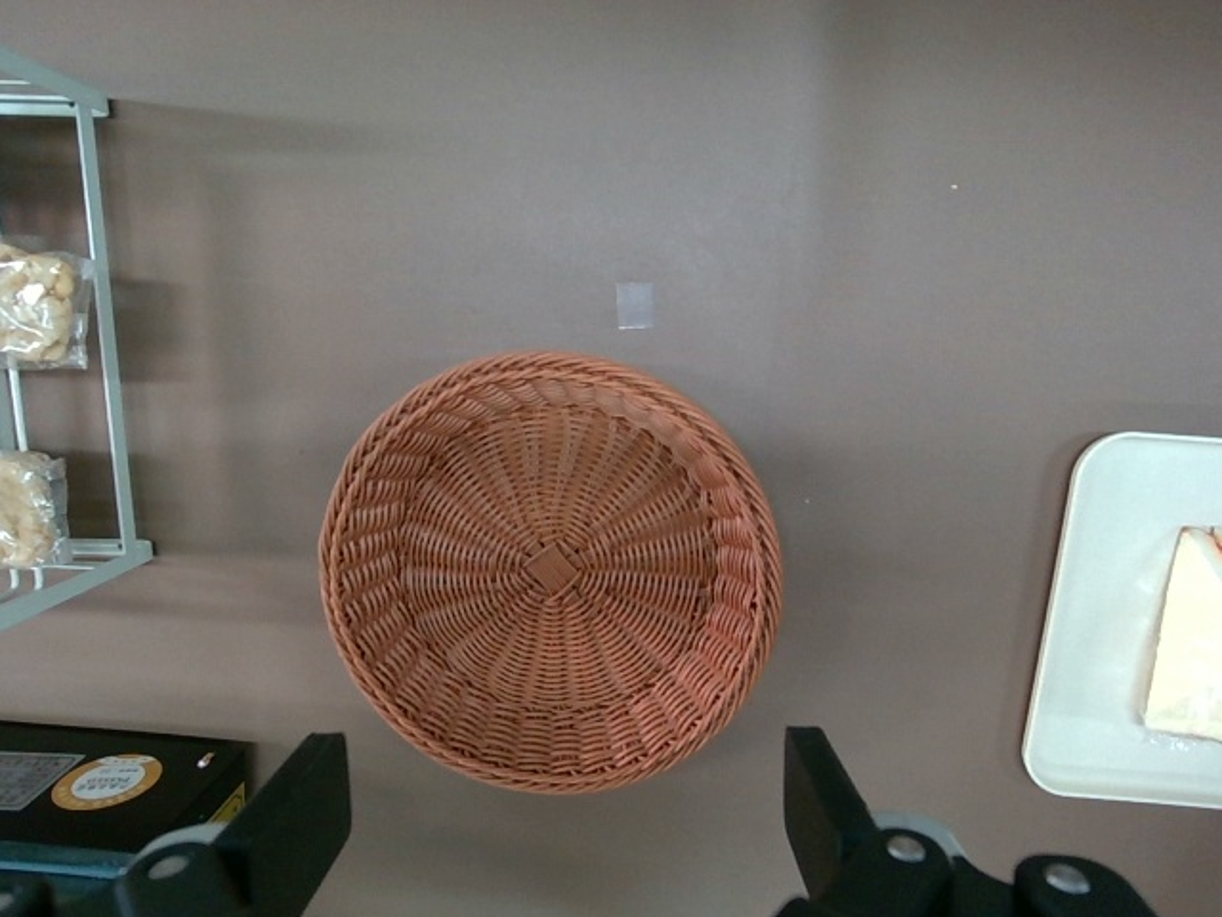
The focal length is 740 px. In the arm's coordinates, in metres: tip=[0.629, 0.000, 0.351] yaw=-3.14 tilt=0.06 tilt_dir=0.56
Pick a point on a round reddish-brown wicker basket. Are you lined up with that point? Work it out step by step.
Round reddish-brown wicker basket: at (548, 553)
Going straight down, the gripper lands at: (619, 449)
Gap right in the picture ≈ -0.049 m
Gap up in the picture ≈ -0.071 m
Picture right, in the arm's axes = (cos(yaw), sin(yaw)) = (cos(-3.14), sin(-3.14)) = (-1.000, -0.002)
Picture up, in the arm's axes = (-sin(yaw), cos(yaw)) = (0.002, -1.000)
Move = gap right × picture right + gap up × picture up = -0.049 × (-1.000, -0.002) + (-0.071) × (0.002, -1.000) = (0.049, 0.071) m
Goal = tip + move = (0.629, 0.000) + (0.049, 0.071) = (0.678, 0.071) m
Distance to move = √(0.049² + 0.071²) = 0.086 m
Lined up (within 0.02 m)? 0.086 ≥ 0.02, so no
